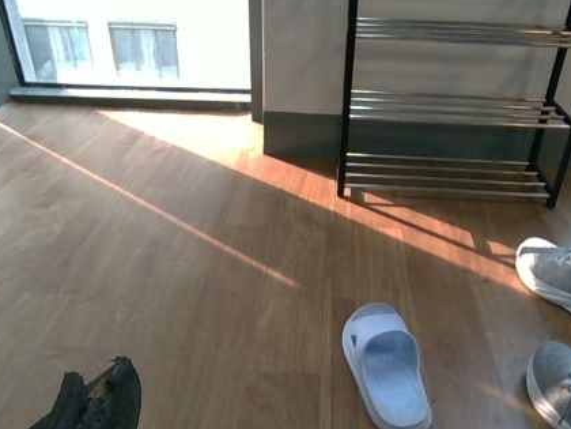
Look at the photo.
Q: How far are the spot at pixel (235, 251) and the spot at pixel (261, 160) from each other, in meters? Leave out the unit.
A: 0.44
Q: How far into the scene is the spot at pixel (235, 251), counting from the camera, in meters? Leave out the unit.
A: 1.04
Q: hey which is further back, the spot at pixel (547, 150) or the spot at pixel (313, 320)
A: spot at pixel (547, 150)
